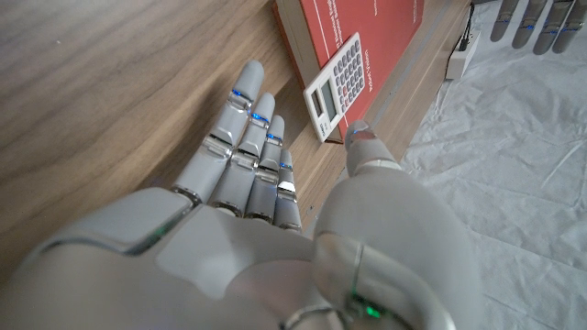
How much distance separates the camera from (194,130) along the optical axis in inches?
6.03

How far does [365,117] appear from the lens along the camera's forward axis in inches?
13.93

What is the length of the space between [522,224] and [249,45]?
0.624 meters

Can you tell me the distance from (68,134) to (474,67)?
3.174ft

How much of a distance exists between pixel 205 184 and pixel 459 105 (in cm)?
80.2

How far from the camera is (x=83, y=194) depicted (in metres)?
0.119

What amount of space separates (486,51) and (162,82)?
0.973 metres

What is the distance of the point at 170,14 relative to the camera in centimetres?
12.2

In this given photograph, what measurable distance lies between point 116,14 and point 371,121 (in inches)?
14.16

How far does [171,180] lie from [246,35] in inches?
4.64

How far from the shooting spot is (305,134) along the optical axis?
0.249 meters

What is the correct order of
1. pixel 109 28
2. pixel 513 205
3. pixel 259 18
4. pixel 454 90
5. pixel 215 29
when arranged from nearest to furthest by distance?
pixel 109 28 < pixel 215 29 < pixel 259 18 < pixel 513 205 < pixel 454 90

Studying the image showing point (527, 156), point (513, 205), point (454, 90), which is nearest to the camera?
point (513, 205)

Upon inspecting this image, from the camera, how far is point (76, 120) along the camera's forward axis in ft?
0.354

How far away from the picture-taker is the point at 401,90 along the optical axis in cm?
43.4

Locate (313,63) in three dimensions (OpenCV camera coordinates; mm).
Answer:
(21, -88, 182)

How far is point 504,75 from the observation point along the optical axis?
2.009ft

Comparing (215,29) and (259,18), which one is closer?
(215,29)

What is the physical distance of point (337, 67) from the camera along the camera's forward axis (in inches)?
7.06

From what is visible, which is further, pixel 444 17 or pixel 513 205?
pixel 444 17

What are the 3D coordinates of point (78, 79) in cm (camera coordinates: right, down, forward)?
(-10.8, -4.3, 10.4)

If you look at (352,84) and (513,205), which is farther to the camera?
(513,205)

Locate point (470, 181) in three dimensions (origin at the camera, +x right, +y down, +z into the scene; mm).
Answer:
(457, 26, 512)
